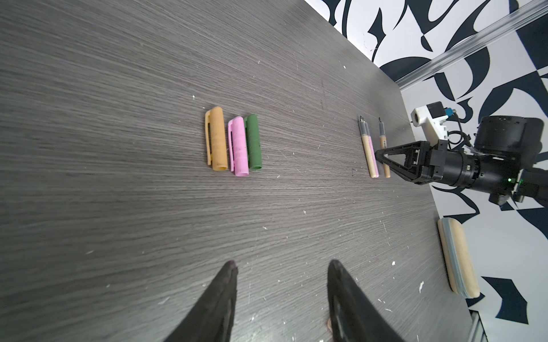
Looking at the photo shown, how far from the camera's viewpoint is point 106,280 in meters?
0.117

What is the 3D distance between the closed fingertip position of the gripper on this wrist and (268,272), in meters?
0.104

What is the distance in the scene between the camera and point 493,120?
0.313 metres

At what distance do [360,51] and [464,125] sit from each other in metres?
0.415

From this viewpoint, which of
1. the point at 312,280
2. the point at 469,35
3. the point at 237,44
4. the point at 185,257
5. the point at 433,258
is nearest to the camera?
the point at 185,257

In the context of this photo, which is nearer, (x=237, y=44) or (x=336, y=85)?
(x=237, y=44)

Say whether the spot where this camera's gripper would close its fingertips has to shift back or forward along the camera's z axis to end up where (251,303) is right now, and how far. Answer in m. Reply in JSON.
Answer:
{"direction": "forward", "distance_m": 0.073}

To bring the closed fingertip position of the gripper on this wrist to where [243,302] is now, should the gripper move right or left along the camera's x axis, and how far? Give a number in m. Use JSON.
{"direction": "left", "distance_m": 0.032}

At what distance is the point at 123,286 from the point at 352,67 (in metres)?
0.535

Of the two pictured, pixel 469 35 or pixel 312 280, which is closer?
pixel 312 280

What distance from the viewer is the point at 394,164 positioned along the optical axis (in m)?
0.375

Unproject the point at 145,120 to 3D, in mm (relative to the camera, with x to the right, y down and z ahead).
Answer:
(-110, -32, 155)

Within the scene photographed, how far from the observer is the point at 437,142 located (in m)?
0.355

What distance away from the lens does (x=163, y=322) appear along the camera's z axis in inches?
5.06

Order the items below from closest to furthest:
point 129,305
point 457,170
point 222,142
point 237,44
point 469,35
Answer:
point 129,305, point 222,142, point 237,44, point 457,170, point 469,35

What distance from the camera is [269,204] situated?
0.682ft

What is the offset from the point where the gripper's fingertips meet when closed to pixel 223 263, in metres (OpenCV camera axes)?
(-0.048, 0.028, 0.068)

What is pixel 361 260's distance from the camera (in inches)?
11.16

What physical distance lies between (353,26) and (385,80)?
202mm

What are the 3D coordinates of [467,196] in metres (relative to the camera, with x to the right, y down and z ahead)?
(0.579, 0.097, 0.593)

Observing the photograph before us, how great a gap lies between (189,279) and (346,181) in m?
0.251

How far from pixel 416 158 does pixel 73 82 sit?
0.456 m

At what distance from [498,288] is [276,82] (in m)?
0.794

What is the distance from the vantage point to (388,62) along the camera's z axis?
66.0 centimetres

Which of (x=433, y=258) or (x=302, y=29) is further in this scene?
(x=433, y=258)

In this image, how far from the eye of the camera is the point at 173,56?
0.603ft

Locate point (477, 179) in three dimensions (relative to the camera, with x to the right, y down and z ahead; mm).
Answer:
(330, 26, 321)
